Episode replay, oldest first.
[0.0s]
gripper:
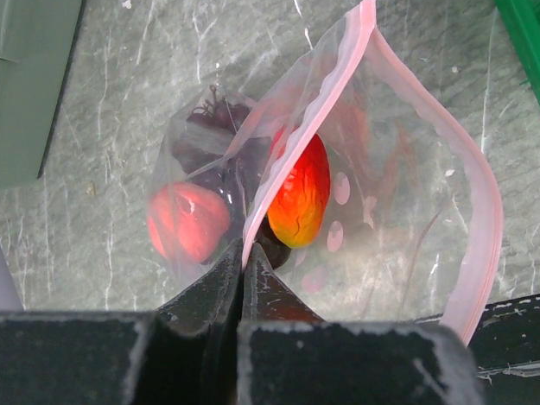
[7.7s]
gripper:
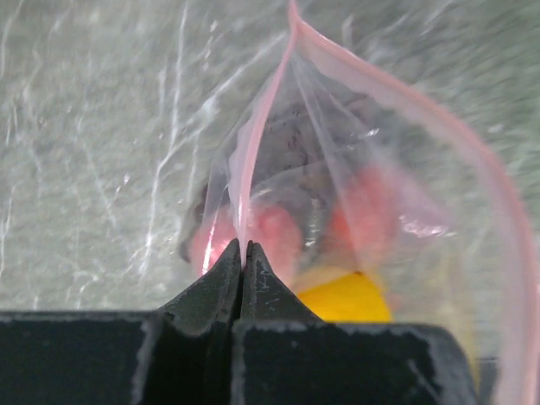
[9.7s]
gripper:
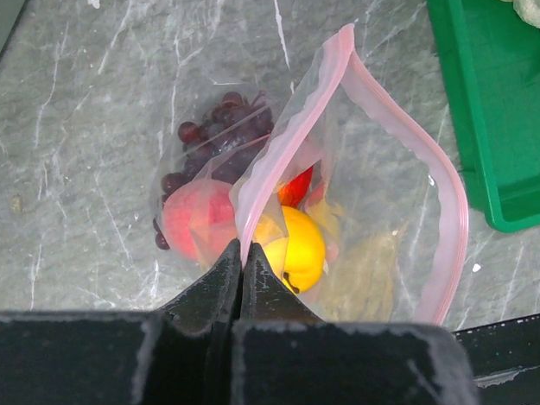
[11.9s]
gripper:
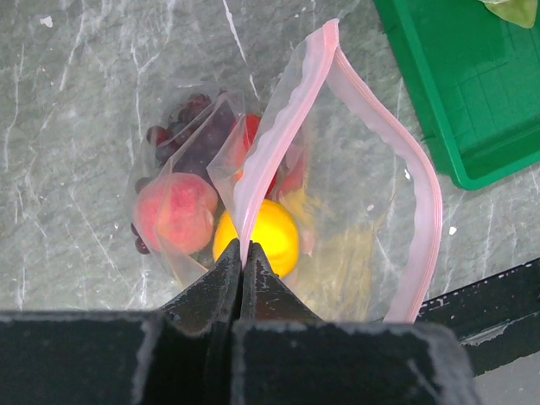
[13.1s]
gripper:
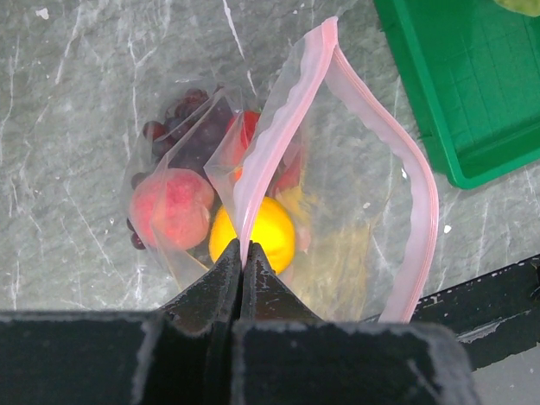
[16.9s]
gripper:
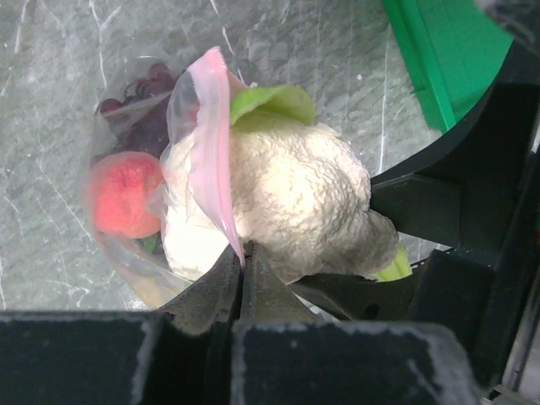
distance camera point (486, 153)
It's about 117 mm away.
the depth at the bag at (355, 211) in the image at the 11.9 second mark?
The bag at (355, 211) in the image at the 11.9 second mark sits about 435 mm away.
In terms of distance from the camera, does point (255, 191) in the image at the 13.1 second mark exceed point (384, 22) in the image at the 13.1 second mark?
no
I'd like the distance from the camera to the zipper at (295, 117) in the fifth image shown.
Roughly 145 mm from the viewpoint.
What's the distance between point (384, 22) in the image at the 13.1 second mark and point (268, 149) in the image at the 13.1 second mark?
Roughly 335 mm in a straight line.
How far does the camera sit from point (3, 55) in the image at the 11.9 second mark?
I'd estimate 375 mm.
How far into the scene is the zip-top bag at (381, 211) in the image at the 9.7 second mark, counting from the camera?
I'd estimate 417 mm.
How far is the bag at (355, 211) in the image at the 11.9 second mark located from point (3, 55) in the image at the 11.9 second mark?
~411 mm
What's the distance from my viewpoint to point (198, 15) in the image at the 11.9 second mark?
Point (198, 15) in the image at the 11.9 second mark sits about 392 mm away.
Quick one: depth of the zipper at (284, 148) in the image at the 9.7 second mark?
Depth: 138 mm.
